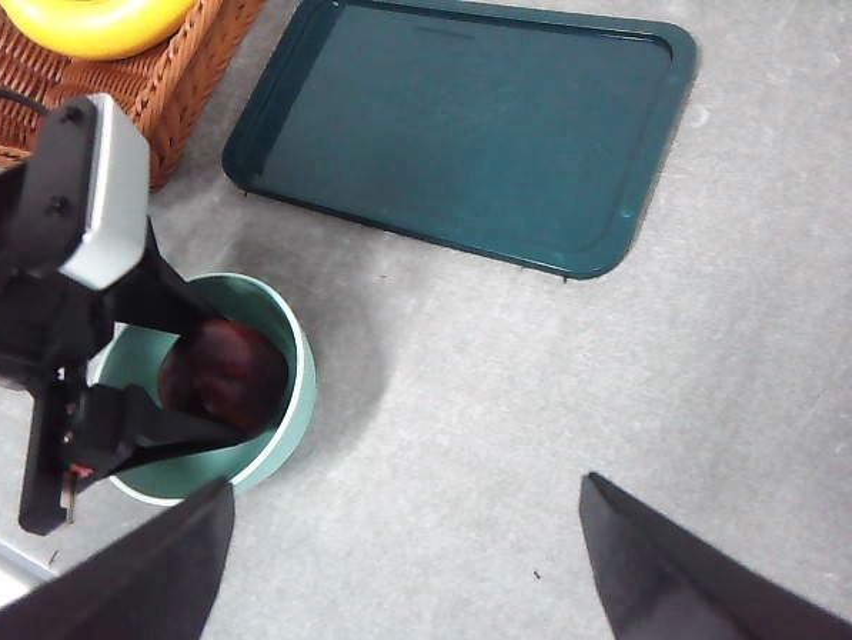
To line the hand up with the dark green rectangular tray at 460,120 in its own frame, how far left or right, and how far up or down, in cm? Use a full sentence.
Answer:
In the gripper frame, pointing the fingers straight at the dark green rectangular tray at 460,120 calls for a shift of 3.3 cm to the right and 5.5 cm up.
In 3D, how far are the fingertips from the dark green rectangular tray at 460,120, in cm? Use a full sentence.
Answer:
The Euclidean distance from the gripper fingertips to the dark green rectangular tray at 460,120 is 31.8 cm.
